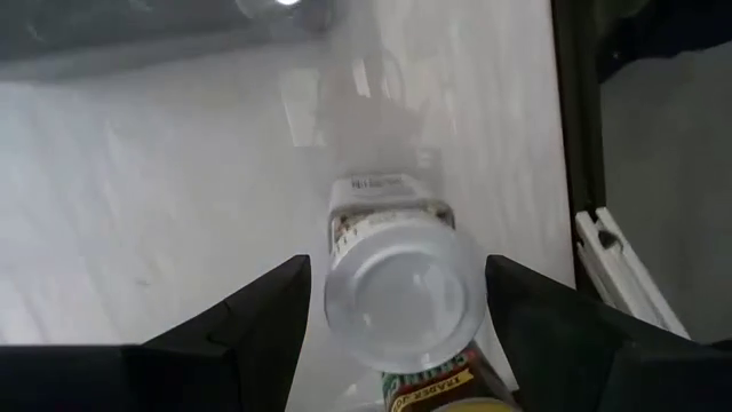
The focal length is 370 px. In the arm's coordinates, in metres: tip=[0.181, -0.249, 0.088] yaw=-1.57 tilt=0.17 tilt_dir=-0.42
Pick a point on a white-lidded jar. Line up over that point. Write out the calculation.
White-lidded jar: at (403, 291)
Going straight down, the gripper lands at: (403, 273)
Gap right in the image ≈ -0.002 m
Gap up in the image ≈ -0.002 m
Image right, in the arm's axes = (cos(yaw), sin(yaw)) = (cos(-1.57), sin(-1.57)) = (0.001, -1.000)
Image up, in the arm's axes = (-sin(yaw), cos(yaw)) = (1.000, 0.001)
Move = gap right × image right + gap up × image up = -0.002 × (0.001, -1.000) + (-0.002) × (1.000, 0.001) = (-0.002, 0.002) m
Target = tip + move = (0.181, -0.249) + (-0.002, 0.002) = (0.179, -0.247) m
Length of the move = √((-0.002)² + 0.002²) = 0.003 m
Lined up before moving (within 0.02 m)? 0.003 < 0.02, so yes
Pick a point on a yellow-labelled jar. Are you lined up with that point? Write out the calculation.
Yellow-labelled jar: at (440, 388)
Going straight down, the gripper lands at: (403, 273)
Gap right in the image ≈ 0.015 m
Gap up in the image ≈ -0.047 m
Image right, in the arm's axes = (cos(yaw), sin(yaw)) = (cos(-1.57), sin(-1.57)) = (0.001, -1.000)
Image up, in the arm's axes = (-sin(yaw), cos(yaw)) = (1.000, 0.001)
Move = gap right × image right + gap up × image up = 0.015 × (0.001, -1.000) + (-0.047) × (1.000, 0.001) = (-0.047, -0.015) m
Target = tip + move = (0.181, -0.249) + (-0.047, -0.015) = (0.134, -0.264) m
Length of the move = √((-0.047)² + (-0.015)²) = 0.049 m
Lined up (within 0.02 m)? 0.049 ≥ 0.02, so no
